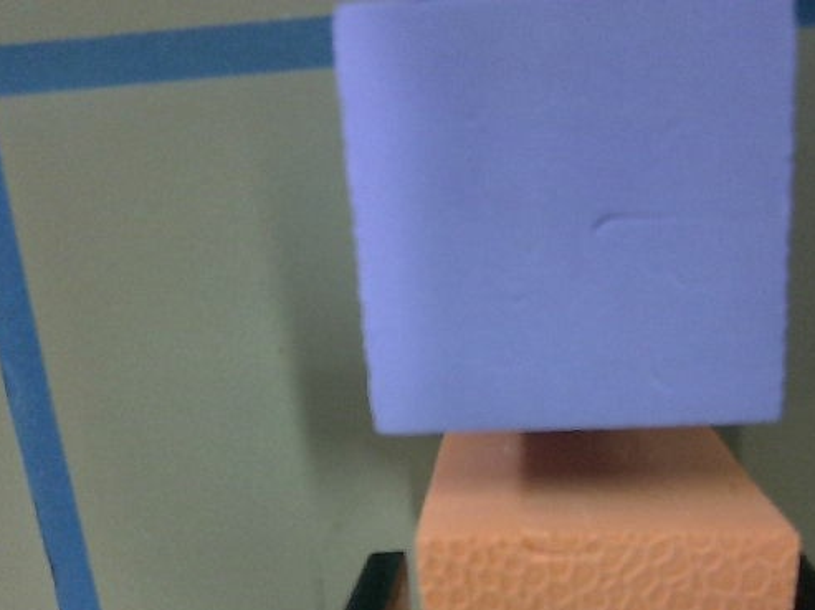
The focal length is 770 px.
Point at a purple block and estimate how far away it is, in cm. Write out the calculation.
Location: (571, 166)
Endpoints: (354, 216), (787, 216)
Size in the image = 787 - 354 = 433 px
Actual size ≈ 5.7 cm
Distance = focal length · actual size / size in the image = 770 · 5.7 / 433 = 10.1 cm
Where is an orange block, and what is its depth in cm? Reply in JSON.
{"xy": [607, 574], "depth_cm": 11.6}
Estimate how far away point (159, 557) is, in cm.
17.6
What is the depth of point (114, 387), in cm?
17.0
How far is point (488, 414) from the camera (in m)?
0.106
